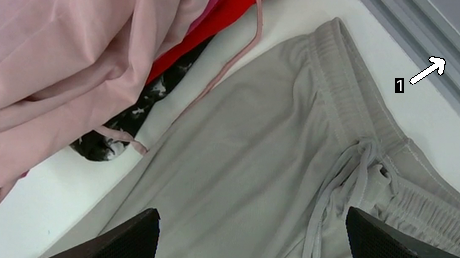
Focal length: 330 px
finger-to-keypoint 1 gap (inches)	11.4
